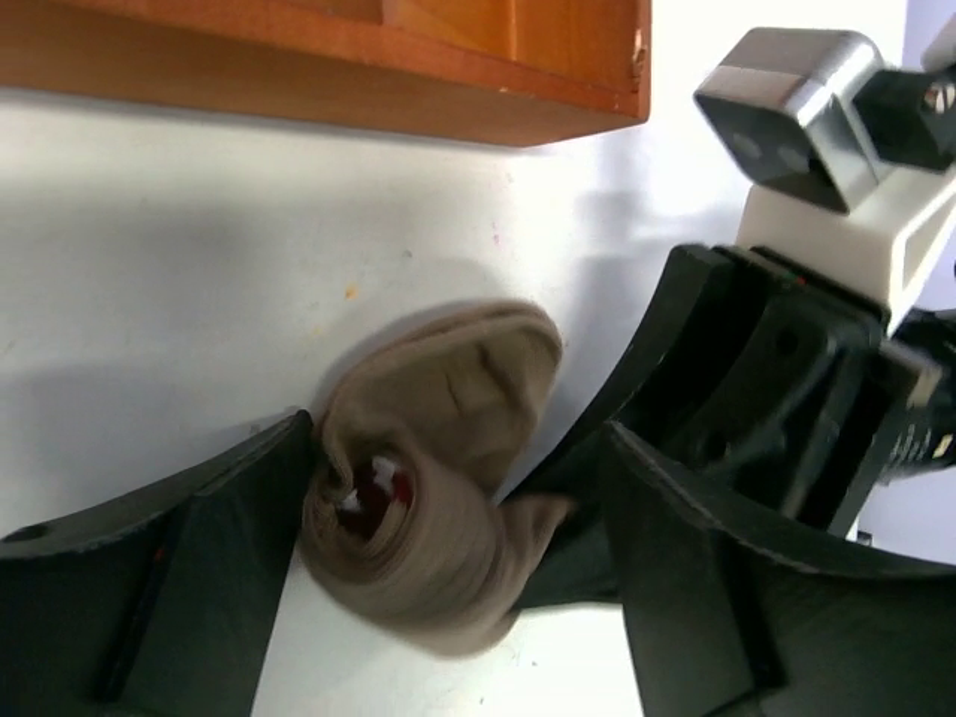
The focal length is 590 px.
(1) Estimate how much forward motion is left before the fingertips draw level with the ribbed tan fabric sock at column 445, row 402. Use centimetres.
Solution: 2 cm
